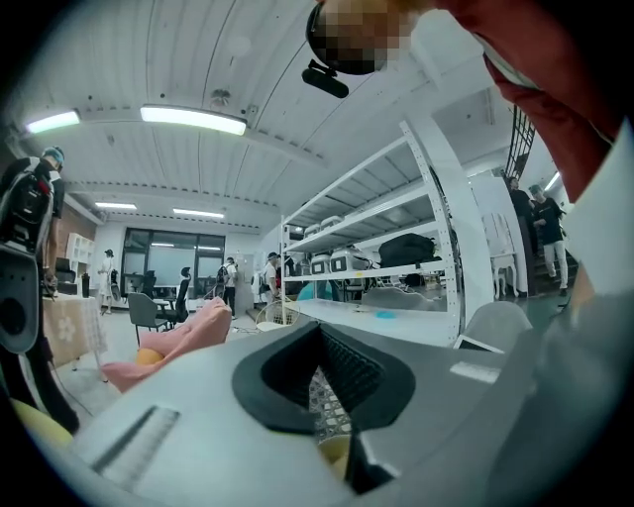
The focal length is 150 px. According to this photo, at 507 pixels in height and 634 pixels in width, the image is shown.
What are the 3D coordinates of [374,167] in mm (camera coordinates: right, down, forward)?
(486, -688, 1093)

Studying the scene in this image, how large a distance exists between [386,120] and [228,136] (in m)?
2.155

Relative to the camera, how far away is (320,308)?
5.622ft

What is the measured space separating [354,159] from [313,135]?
84.5 cm

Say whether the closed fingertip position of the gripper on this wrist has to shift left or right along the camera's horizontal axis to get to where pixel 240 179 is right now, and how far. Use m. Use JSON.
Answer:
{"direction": "left", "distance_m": 1.498}

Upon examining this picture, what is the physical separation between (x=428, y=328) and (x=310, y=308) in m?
1.282

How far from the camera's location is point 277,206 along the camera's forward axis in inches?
150.74

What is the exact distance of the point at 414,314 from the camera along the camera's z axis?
1.084 m

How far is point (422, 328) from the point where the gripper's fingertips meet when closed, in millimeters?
1077

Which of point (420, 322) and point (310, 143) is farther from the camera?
point (310, 143)

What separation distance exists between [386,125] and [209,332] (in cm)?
270.0

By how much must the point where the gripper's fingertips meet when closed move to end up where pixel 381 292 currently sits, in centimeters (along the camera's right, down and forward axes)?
(70.8, 40.1, 140.8)

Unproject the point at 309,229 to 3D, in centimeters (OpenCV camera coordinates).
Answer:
(-8.7, -29.2, 198.0)

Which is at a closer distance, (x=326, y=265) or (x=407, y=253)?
(x=407, y=253)

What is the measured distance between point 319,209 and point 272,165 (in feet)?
4.553

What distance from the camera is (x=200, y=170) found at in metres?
2.121

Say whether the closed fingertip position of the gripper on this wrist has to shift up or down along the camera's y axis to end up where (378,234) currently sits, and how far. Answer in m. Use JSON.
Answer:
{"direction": "up", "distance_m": 0.240}

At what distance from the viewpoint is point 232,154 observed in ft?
6.430

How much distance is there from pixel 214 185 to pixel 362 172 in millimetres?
2985

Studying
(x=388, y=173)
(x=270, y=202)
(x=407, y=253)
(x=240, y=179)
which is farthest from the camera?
(x=270, y=202)

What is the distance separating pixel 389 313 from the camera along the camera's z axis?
3.689ft

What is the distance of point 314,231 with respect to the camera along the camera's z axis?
191.1cm

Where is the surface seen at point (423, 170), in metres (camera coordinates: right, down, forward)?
(0.619, -0.463, 0.691)

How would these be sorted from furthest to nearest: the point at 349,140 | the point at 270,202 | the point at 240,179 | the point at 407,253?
the point at 270,202 → the point at 240,179 → the point at 349,140 → the point at 407,253

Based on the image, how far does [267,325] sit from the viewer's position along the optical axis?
1.598 metres

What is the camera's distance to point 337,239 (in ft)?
5.464
